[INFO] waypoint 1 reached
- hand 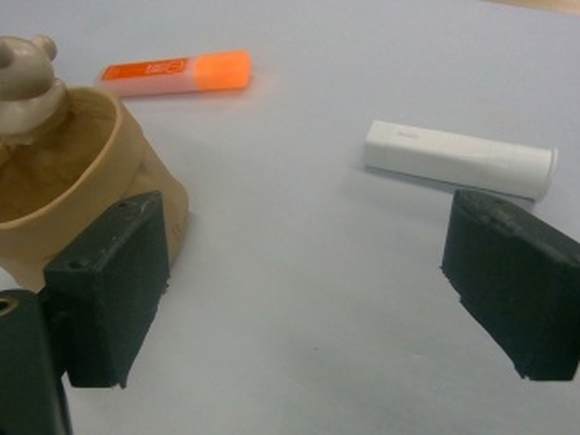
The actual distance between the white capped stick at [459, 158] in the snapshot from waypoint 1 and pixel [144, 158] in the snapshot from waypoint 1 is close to 14.7 cm.
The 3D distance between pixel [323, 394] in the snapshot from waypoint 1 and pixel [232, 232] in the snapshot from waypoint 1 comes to 9.0 cm.
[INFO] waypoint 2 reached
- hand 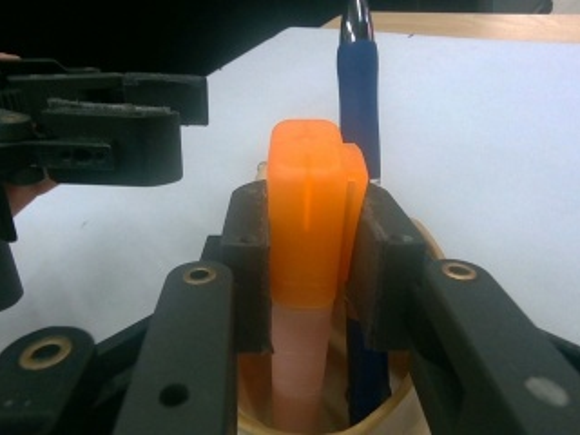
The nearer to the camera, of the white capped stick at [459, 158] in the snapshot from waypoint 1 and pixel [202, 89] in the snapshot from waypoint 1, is the white capped stick at [459, 158] in the snapshot from waypoint 1.
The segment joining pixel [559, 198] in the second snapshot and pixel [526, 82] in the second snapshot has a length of 12.7 cm.
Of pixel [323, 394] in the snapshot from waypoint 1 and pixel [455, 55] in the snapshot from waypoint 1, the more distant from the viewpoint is pixel [455, 55] in the snapshot from waypoint 1.
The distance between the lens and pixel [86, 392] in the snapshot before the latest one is 16.2 cm.
